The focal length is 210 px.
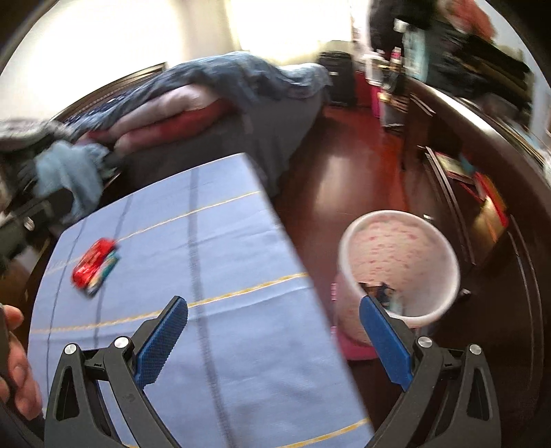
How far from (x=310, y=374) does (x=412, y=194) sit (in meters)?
1.072

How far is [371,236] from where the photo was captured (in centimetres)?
39.5

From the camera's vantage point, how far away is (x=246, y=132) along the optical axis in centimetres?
59.1

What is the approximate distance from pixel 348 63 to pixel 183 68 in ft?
7.710

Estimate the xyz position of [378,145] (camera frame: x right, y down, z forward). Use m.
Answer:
(0.864, -0.738, 1.433)

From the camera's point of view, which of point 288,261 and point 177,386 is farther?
point 288,261

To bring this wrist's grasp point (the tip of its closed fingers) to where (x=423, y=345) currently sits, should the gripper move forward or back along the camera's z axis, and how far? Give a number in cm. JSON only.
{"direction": "back", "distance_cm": 7.1}

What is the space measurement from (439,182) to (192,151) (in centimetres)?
82.5

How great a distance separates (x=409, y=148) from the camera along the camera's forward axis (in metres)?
0.935

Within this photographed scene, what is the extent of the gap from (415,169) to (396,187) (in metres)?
0.242

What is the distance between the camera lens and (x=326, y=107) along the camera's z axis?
2.185 meters

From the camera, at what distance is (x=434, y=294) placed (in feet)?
0.982

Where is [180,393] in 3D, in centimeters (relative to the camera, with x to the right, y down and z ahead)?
(-8.4, 14.5, 14.1)

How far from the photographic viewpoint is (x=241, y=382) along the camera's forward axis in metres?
0.148

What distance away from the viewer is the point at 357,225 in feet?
1.147

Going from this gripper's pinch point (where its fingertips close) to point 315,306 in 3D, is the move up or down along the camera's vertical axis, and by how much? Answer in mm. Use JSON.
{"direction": "down", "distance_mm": 29}

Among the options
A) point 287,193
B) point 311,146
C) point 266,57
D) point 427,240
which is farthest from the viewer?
point 266,57

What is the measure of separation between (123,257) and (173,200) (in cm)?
13.5

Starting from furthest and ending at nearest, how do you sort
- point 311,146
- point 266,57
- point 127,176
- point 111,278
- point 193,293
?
point 266,57, point 311,146, point 127,176, point 111,278, point 193,293

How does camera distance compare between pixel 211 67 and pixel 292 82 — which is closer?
pixel 211 67

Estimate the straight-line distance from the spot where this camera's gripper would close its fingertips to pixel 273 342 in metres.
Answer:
0.070

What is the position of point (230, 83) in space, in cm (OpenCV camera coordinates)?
(-11.1, -40.5, 44.5)

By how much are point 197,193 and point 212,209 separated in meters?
0.066

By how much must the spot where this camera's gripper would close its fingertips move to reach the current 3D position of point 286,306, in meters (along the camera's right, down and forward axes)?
(0.013, 0.029, 0.062)

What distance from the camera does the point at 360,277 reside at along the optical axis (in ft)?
1.645

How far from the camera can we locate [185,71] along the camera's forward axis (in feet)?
1.413
